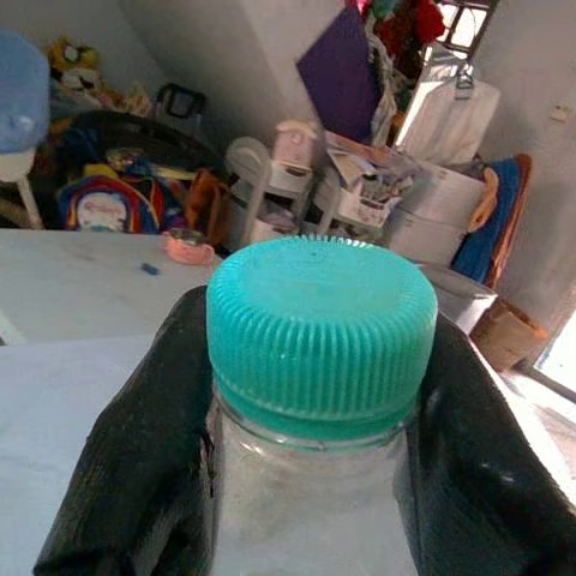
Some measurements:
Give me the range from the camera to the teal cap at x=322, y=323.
6.1 centimeters
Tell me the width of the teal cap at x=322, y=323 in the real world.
3.0 centimeters
